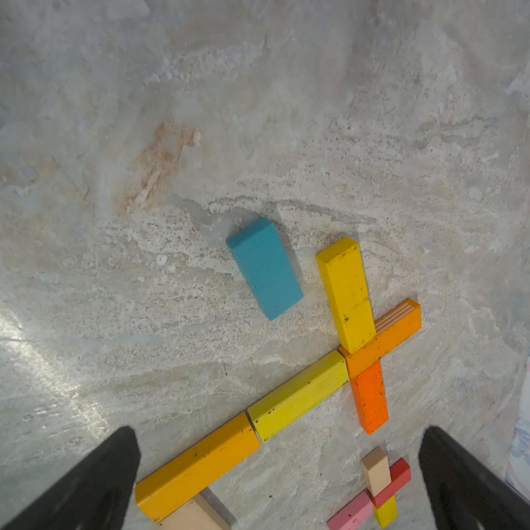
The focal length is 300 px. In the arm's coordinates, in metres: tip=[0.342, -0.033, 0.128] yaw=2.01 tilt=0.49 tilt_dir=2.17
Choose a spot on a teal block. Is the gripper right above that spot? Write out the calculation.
Teal block: pixel (263, 267)
Going straight down, the gripper lands at: (198, 290)
Offset right in the image ≈ 0.038 m
Offset up in the image ≈ 0.012 m
Image right, in the arm's axes = (cos(yaw), sin(yaw)) = (cos(2.01), sin(2.01)) = (-0.425, 0.905)
Image up, in the arm's axes = (-sin(yaw), cos(yaw)) = (-0.905, -0.425)
Move = offset right · image right + offset up · image up = 0.038 · (-0.425, 0.905) + 0.012 · (-0.905, -0.425) = (-0.027, 0.029) m
Goal = tip + move = (0.342, -0.033) + (-0.027, 0.029) = (0.315, -0.004) m
Distance to move = √((-0.027)² + 0.029²) = 0.040 m
Lined up (within 0.02 m)? 0.040 ≥ 0.02, so no
